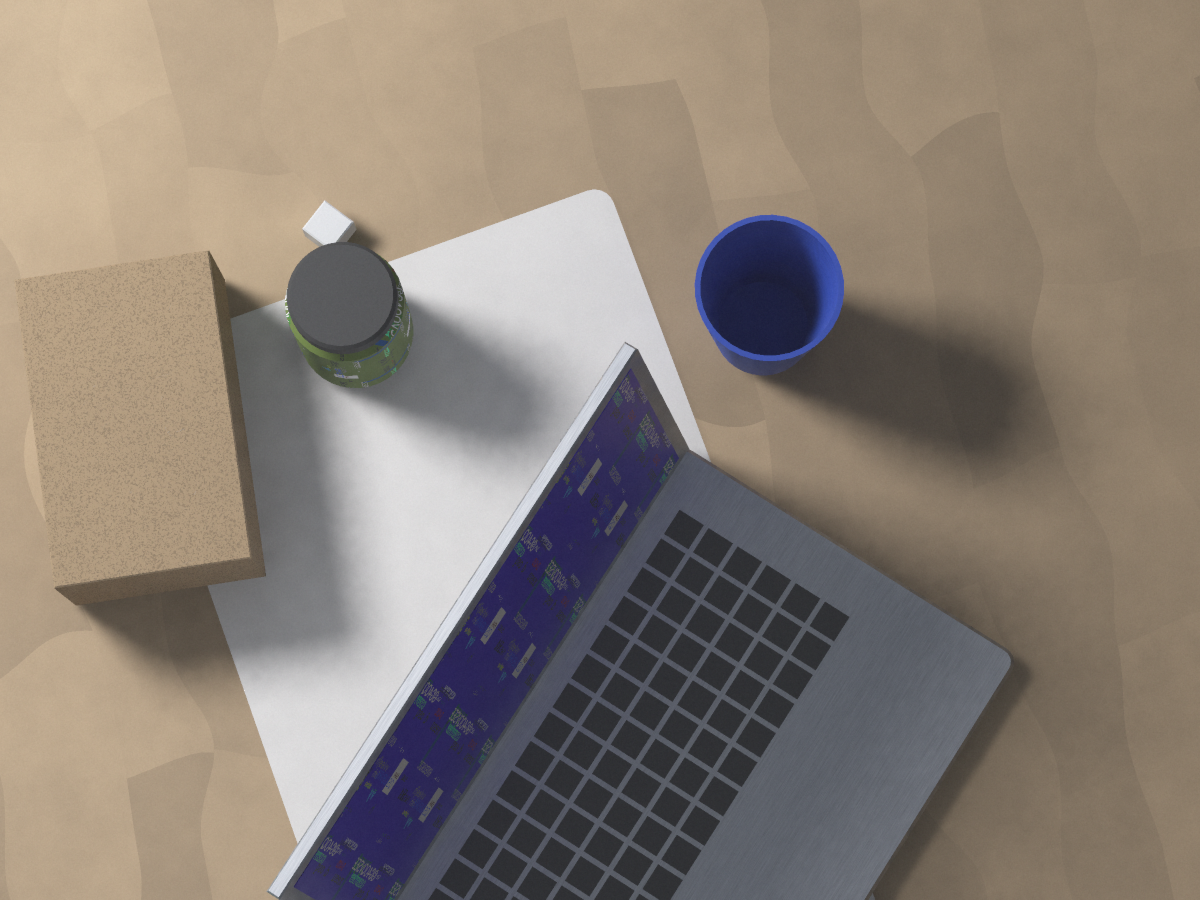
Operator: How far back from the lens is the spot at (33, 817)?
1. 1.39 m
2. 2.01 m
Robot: 2
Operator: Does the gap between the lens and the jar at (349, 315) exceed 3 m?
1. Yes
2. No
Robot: 2
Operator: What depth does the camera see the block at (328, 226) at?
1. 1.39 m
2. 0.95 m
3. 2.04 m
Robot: 3
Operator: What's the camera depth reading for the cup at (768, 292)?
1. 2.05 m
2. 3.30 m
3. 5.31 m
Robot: 1
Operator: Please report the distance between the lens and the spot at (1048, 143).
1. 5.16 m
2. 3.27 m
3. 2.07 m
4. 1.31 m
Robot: 3
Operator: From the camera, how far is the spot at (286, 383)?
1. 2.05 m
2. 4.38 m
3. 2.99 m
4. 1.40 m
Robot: 1
